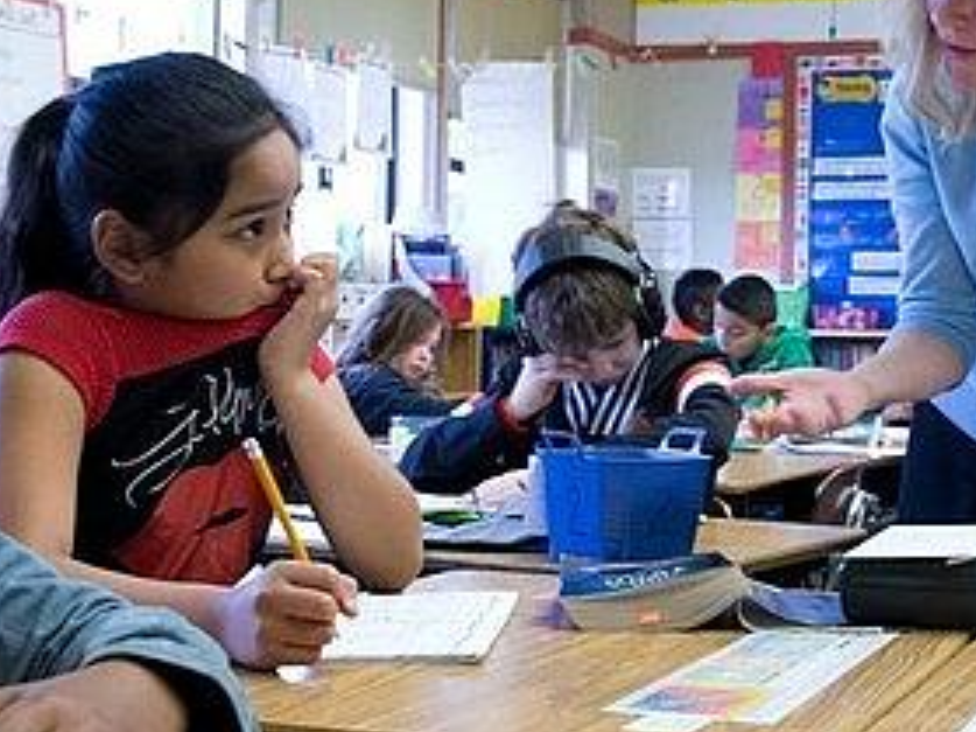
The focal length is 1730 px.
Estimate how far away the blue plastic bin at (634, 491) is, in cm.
166.2
